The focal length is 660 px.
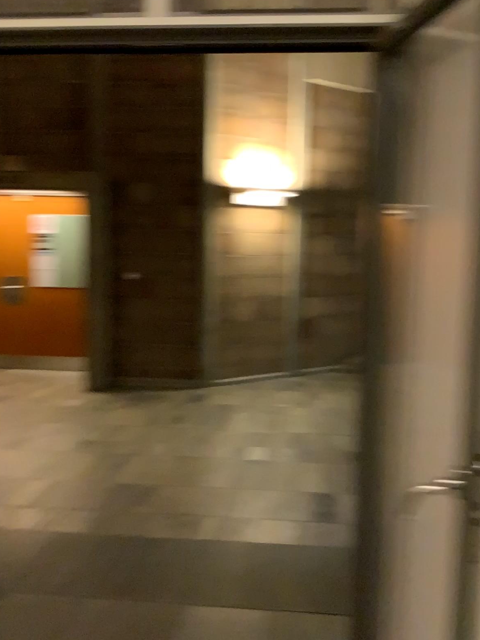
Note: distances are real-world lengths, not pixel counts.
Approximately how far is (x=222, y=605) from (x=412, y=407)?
137 centimetres

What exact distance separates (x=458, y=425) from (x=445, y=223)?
0.56 meters

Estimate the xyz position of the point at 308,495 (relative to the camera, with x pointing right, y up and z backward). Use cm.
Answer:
(42, -107, -397)

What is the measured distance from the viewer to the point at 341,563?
309 cm

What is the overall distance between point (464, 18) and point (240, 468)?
3369 millimetres

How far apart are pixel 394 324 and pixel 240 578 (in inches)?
63.6

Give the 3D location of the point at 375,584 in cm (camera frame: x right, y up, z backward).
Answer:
(45, -88, -217)

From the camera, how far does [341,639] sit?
251 cm

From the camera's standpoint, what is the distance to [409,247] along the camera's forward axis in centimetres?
191

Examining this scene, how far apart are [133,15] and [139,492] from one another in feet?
9.43

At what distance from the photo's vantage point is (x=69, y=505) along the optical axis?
386cm

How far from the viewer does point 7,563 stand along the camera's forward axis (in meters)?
3.13

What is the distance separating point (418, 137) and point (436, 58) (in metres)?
0.22

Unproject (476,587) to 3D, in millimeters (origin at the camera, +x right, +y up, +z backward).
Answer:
(526, -595, -1438)

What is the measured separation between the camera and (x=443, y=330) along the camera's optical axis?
1843mm

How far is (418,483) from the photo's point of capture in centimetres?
191

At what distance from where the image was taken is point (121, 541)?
3346 millimetres

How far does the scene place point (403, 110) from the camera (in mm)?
1850
